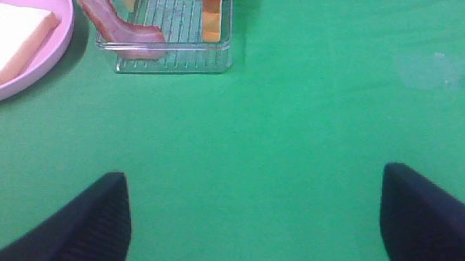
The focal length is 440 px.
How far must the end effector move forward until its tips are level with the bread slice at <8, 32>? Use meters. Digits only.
0.354

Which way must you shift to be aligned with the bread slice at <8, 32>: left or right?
left

